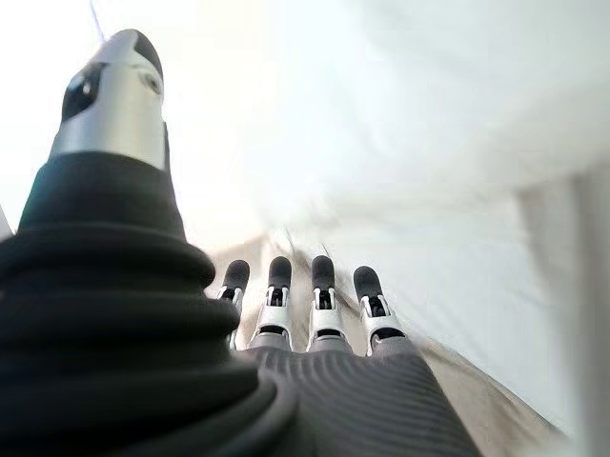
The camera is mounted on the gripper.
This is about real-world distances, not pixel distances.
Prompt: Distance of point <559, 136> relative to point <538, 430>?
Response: I get 16.3 in.

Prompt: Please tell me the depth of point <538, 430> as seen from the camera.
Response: 15.8 in or so.

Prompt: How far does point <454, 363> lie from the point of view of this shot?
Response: Its depth is about 19.5 in.

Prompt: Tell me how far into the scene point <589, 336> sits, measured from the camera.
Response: 13.8 in.

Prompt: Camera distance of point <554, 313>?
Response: 13.5 in or so.

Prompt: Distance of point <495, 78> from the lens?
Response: It's roughly 12.0 in from the lens.

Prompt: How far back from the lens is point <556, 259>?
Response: Close to 13.0 in.

